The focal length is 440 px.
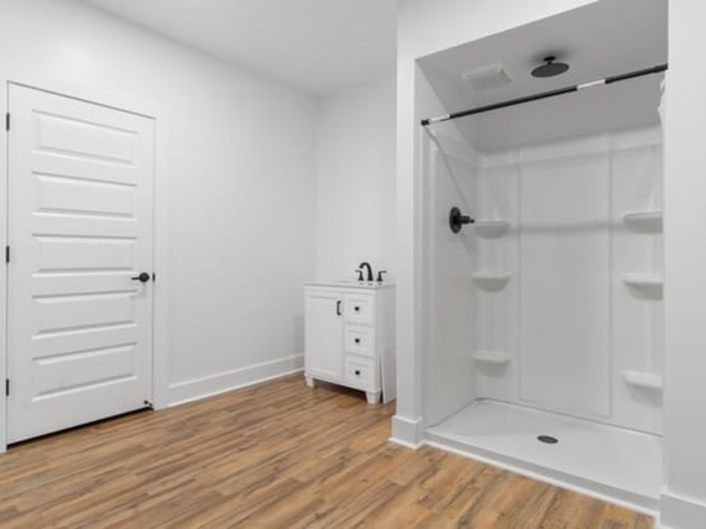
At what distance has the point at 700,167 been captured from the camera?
1617mm

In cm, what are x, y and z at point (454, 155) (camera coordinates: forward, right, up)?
(280, 65, 71)

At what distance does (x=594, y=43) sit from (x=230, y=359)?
325 centimetres

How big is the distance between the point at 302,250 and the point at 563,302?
236 centimetres

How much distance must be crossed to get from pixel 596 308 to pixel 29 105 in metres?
3.56

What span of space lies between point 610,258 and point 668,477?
4.27ft

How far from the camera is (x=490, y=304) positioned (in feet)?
10.1

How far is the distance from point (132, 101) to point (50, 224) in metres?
0.99

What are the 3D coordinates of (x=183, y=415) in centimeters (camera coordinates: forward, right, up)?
(300, -116, -104)

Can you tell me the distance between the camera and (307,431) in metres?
2.69

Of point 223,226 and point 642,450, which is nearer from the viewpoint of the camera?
point 642,450

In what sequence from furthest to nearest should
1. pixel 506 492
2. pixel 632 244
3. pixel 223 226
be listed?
pixel 223 226
pixel 632 244
pixel 506 492

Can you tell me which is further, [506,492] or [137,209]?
[137,209]

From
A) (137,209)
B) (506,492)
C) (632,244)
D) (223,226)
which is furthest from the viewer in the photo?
(223,226)

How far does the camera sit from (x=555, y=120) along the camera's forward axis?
111 inches

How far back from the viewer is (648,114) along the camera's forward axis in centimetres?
247

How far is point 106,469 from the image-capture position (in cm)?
223

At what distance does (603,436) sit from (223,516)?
6.78 ft

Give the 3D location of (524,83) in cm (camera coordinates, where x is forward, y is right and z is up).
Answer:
(273, 108, 114)

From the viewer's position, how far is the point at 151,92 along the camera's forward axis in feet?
10.2

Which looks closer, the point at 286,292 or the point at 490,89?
the point at 490,89

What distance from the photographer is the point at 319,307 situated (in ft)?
11.8

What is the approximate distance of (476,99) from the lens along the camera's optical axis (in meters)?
2.99
